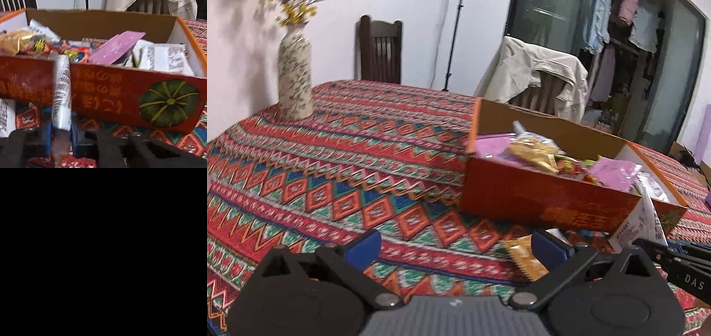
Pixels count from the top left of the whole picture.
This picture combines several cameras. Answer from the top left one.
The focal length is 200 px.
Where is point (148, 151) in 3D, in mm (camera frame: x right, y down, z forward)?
(19, 27, 76)

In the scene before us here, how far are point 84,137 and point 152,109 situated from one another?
112 millimetres

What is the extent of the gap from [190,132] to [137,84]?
0.294 feet

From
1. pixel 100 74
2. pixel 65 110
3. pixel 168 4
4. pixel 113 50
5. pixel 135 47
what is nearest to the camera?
pixel 65 110

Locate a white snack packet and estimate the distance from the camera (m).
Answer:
(62, 94), 0.136 m

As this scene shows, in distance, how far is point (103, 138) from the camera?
3.63 inches

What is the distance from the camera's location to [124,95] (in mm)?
189

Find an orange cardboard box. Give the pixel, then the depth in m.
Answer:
[33, 77], 0.200 m

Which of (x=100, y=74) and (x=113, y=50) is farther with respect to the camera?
(x=113, y=50)

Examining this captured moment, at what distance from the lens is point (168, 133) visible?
0.204 meters

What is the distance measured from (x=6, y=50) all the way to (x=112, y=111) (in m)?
0.165

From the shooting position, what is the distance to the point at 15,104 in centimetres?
23.1

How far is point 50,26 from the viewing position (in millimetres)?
410

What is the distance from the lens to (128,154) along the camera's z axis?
8.7 cm

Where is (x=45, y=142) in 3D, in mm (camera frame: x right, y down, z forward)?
(-26, 28, 88)

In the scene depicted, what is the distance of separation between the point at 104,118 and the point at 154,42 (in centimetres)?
23.2

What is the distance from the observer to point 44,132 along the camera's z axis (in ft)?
0.325

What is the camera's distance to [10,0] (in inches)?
36.91

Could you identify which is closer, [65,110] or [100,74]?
[65,110]
